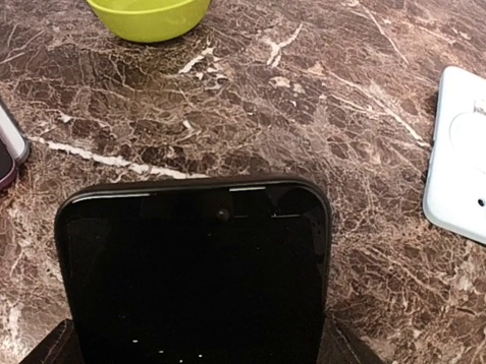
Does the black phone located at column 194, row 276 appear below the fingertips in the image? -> no
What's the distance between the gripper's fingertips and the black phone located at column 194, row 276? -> ~24 mm
